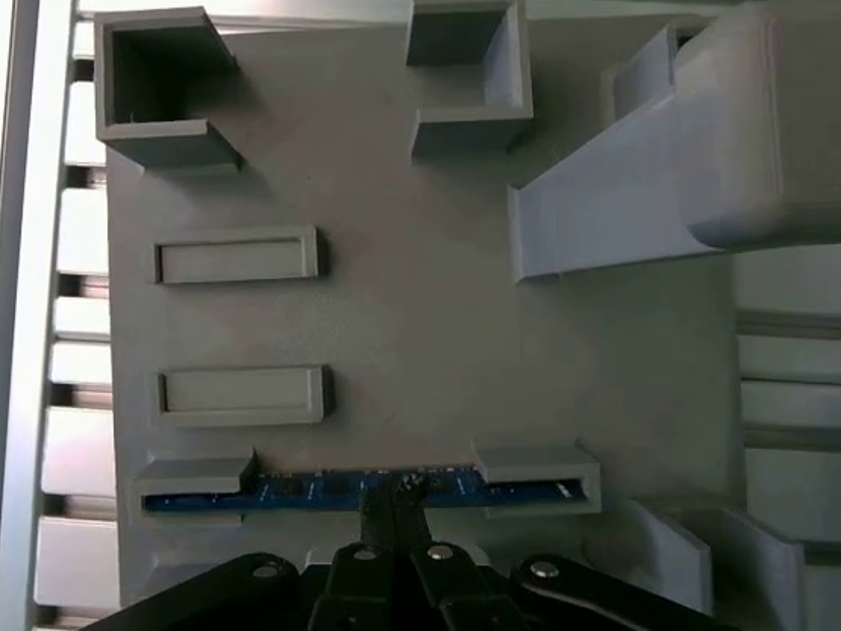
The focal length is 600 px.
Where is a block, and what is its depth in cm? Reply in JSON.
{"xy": [215, 396], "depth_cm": 19.7}
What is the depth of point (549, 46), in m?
0.21
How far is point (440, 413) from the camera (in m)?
0.20
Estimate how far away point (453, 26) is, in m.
0.18
